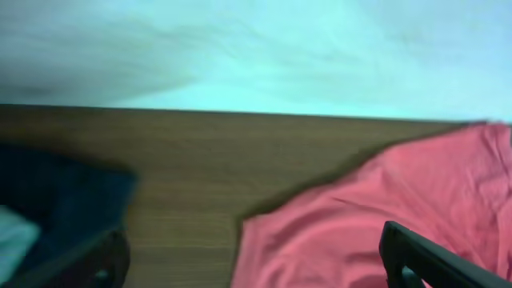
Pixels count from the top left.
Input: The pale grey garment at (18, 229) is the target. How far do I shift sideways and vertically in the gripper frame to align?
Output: left by 7.4 inches, down by 3.1 inches
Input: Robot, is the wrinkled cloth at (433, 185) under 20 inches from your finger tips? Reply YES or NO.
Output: YES
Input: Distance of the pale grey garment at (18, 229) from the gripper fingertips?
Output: 8.6 inches
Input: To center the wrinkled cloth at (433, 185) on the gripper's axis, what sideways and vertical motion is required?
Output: right by 8.6 inches, down by 4.4 inches
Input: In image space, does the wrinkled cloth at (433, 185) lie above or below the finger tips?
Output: above
